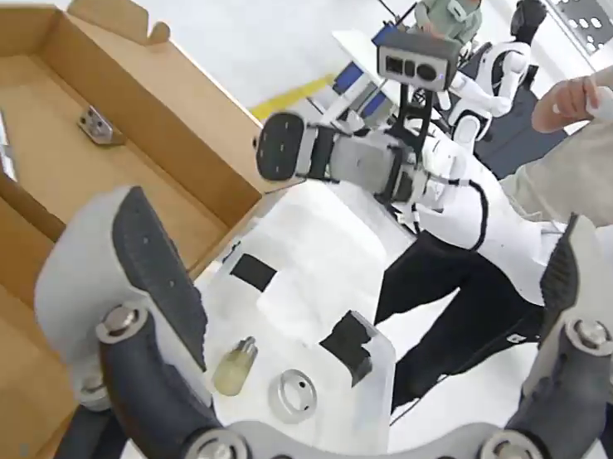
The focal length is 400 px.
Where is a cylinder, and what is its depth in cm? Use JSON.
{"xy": [237, 364], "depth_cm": 35.7}
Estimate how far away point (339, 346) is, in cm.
41.6
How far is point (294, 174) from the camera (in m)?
0.33
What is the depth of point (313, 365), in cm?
45.4
